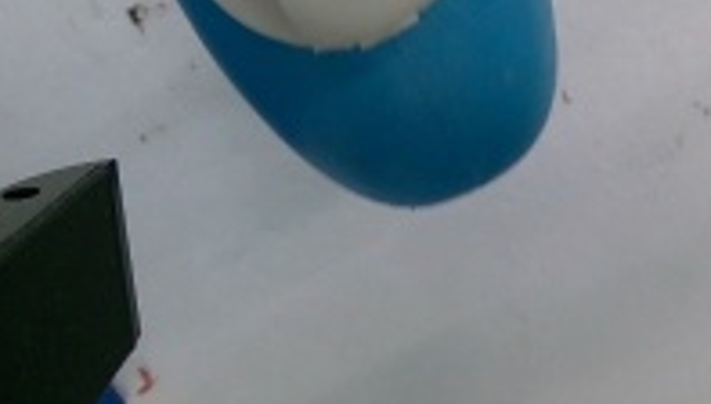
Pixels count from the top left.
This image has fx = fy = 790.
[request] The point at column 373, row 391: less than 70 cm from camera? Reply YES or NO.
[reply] YES
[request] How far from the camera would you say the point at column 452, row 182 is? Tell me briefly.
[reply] Close to 12.7 cm.
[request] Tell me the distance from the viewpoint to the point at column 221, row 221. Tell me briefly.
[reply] 29.4 cm from the camera.
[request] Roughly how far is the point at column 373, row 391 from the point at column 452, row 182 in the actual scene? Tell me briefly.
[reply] About 19.7 cm apart.
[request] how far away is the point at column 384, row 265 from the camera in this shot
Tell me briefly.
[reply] Around 29.5 cm.
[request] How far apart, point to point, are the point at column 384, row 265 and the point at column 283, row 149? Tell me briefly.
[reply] Around 5.7 cm, point to point.
